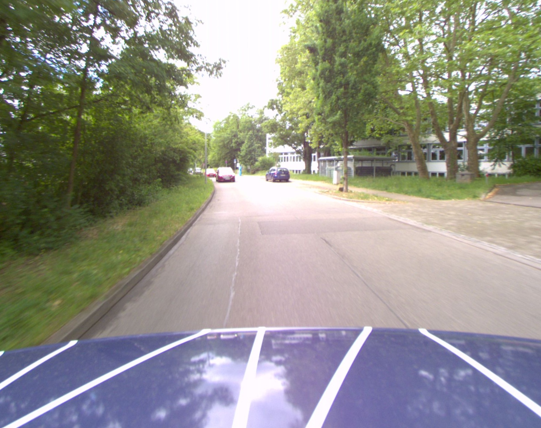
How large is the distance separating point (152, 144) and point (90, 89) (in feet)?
15.0

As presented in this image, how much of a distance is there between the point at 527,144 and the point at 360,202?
1274 inches

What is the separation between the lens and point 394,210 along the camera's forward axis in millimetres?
11267

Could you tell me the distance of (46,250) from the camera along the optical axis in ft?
18.2

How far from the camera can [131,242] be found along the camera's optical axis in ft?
20.9

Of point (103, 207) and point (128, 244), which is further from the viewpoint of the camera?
point (103, 207)

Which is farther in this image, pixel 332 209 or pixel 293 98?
pixel 293 98

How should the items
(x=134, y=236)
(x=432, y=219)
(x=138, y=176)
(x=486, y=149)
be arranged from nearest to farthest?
(x=134, y=236) → (x=432, y=219) → (x=138, y=176) → (x=486, y=149)

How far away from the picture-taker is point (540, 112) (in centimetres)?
3242

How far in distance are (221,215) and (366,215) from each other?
16.1 feet

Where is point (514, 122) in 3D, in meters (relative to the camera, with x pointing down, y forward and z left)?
(-9.10, 30.79, -24.20)

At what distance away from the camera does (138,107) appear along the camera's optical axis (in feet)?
26.4

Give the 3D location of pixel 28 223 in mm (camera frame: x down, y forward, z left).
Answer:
(174, 6130, 4777)

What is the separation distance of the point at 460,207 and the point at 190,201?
34.1 feet

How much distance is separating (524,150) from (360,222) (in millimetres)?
35897

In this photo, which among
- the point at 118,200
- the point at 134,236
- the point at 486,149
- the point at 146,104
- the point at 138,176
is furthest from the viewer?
the point at 486,149

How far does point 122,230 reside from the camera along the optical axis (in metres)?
8.04

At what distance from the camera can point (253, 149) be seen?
59.4 metres

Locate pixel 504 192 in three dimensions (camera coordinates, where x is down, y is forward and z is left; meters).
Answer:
(-1.12, 16.04, -11.68)

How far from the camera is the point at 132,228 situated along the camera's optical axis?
8036 millimetres

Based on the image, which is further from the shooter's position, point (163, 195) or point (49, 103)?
point (163, 195)

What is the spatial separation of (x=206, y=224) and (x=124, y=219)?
105 inches

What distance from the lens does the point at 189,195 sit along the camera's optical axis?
15321 mm
